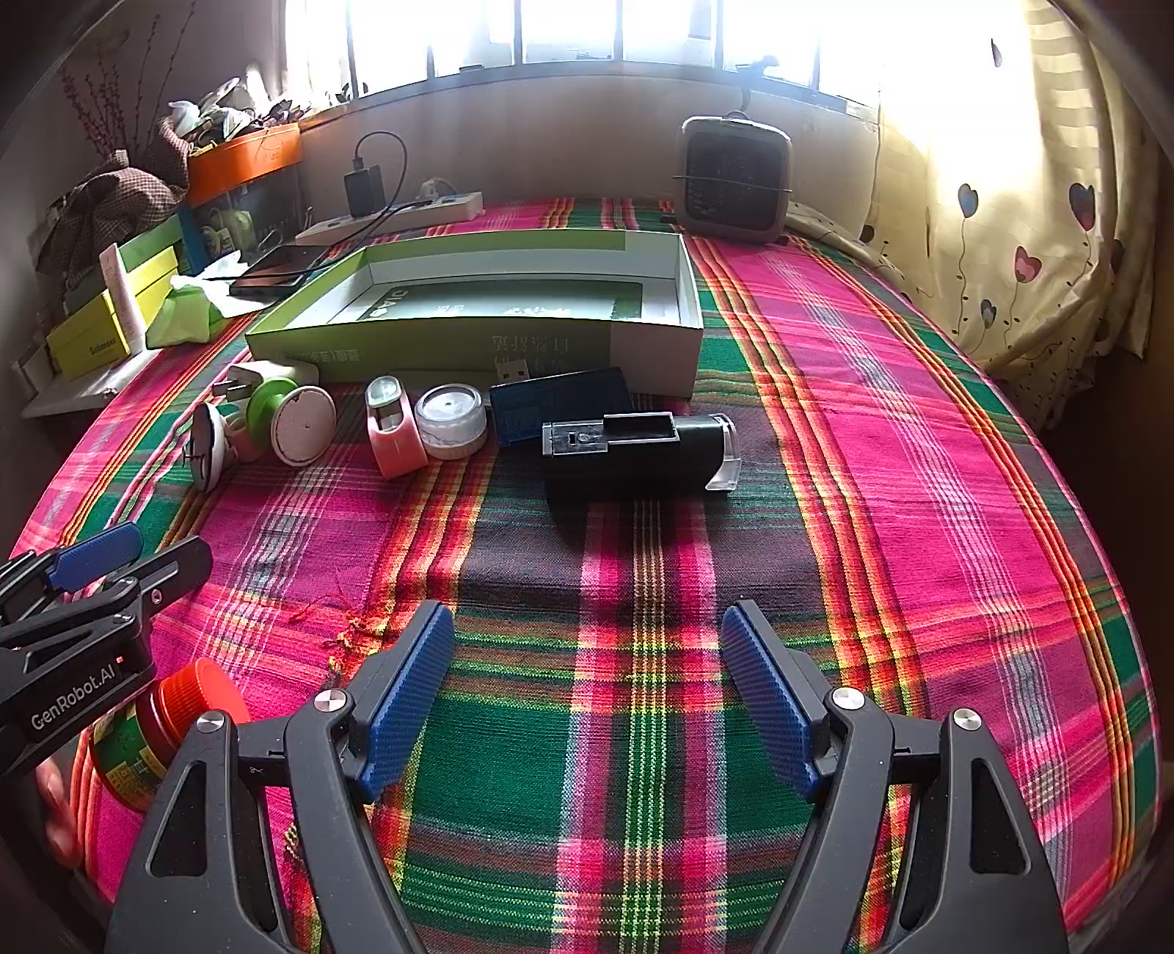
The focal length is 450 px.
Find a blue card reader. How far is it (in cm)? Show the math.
Position in the image: (560, 404)
Opposite edges: (491, 420), (625, 380)
Apparent size = sqrt((625 - 491)^2 + (420 - 380)^2) = 140 px
True size ≈ 5.3 cm
Distance = focal length * true size / apparent size = 450 * 5.3 / 140 = 17.0 cm
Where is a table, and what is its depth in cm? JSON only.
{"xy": [880, 410], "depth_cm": 19.3}
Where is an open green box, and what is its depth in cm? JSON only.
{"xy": [469, 344], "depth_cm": 18.6}
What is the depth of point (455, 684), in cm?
11.0
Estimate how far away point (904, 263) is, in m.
0.446
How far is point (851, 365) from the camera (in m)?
0.222
